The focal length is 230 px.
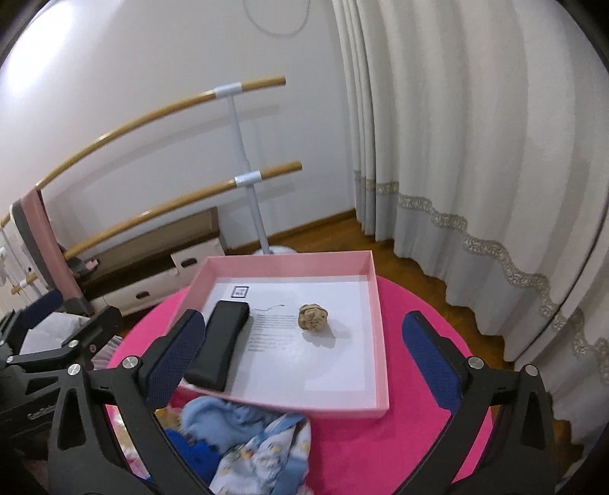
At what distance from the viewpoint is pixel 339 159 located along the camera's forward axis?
65.36 inches

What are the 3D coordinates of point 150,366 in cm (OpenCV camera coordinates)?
(-5.4, 4.3, 6.3)

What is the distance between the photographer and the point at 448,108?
0.678m

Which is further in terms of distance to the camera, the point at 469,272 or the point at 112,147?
the point at 112,147

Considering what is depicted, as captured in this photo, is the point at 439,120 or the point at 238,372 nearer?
the point at 238,372

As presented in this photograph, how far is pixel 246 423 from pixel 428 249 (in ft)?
4.006

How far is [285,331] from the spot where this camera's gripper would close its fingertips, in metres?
0.210

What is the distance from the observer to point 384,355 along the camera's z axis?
22.5 cm

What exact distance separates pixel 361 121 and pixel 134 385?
142.3 centimetres

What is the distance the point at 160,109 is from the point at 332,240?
1.417 metres

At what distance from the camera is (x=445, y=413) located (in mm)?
176

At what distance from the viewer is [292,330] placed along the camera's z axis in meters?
0.318

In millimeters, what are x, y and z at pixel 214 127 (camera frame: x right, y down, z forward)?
(-524, -700, 1222)

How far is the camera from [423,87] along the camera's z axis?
2.571 ft

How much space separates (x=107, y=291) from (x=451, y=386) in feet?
5.432

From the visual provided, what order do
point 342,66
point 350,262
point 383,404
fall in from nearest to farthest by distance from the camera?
point 383,404 < point 350,262 < point 342,66

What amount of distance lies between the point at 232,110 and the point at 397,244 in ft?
3.959

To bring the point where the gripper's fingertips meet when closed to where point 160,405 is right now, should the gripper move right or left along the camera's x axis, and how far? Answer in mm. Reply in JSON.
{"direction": "left", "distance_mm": 53}

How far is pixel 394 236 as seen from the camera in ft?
4.908

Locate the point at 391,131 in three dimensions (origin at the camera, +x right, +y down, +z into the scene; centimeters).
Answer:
(48.9, -61.0, 110.9)

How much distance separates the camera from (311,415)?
0.205 metres

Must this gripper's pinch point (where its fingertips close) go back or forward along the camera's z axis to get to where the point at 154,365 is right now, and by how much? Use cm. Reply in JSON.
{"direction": "back", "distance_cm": 6.6}

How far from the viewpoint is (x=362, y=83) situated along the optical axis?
39.58 inches

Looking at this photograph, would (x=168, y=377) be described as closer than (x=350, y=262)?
Yes

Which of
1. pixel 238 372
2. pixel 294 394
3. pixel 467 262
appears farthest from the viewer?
pixel 467 262

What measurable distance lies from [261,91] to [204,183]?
2.252 ft

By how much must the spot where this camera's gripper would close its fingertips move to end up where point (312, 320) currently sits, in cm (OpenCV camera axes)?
(1.2, 6.1, 16.3)
